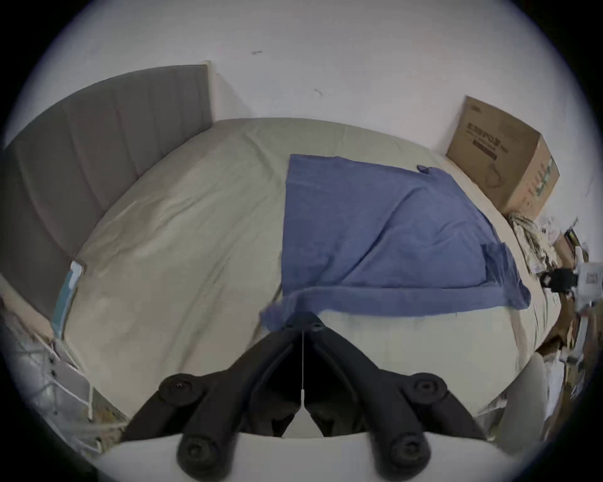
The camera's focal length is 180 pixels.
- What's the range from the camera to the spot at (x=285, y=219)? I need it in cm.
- Approx. 28.3 cm.
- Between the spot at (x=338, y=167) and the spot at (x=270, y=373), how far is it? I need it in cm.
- Approx. 45.3 cm.
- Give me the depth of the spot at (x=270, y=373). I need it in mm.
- Approx. 61 mm.
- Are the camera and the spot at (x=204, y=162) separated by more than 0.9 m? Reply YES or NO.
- NO.
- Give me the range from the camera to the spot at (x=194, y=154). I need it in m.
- Approx. 0.453 m.
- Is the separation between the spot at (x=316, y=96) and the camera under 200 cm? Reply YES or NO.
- YES.
